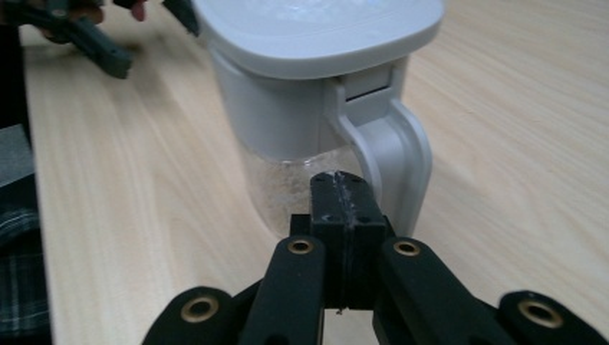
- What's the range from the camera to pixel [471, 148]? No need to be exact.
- about 212 mm
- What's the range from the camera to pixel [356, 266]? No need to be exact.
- about 76 mm
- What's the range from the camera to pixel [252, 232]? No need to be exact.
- about 177 mm
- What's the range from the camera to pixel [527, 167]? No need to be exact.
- about 199 mm
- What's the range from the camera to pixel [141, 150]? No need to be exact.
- about 224 mm
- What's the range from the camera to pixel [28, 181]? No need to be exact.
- about 322 mm
